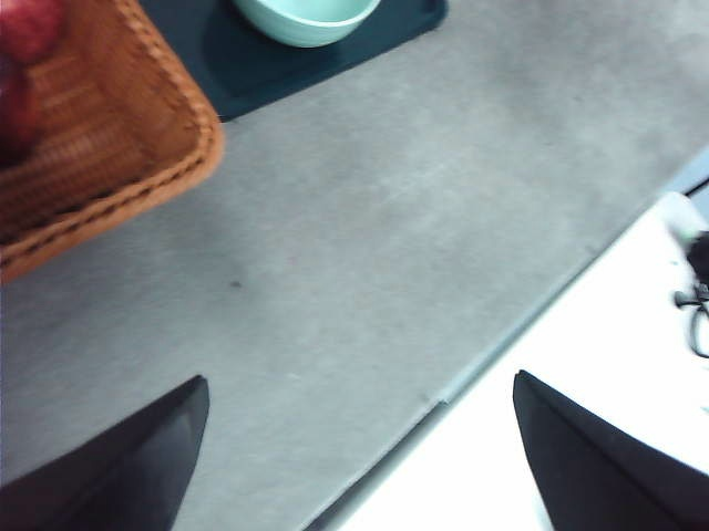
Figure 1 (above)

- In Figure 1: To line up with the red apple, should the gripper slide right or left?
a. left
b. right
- a. left
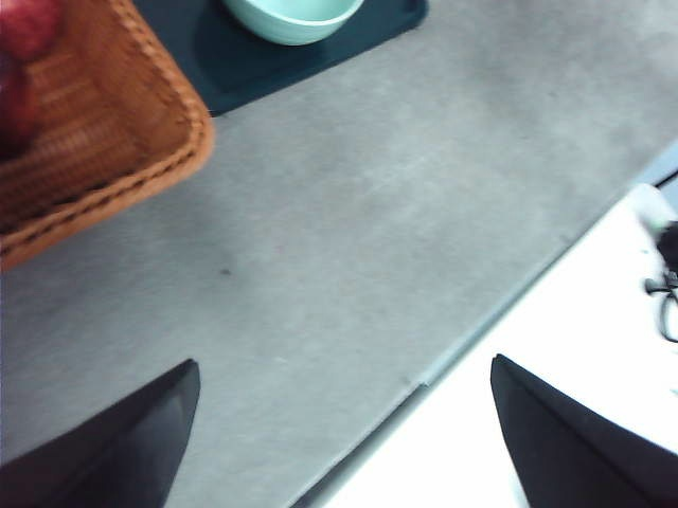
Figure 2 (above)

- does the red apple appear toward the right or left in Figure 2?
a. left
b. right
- a. left
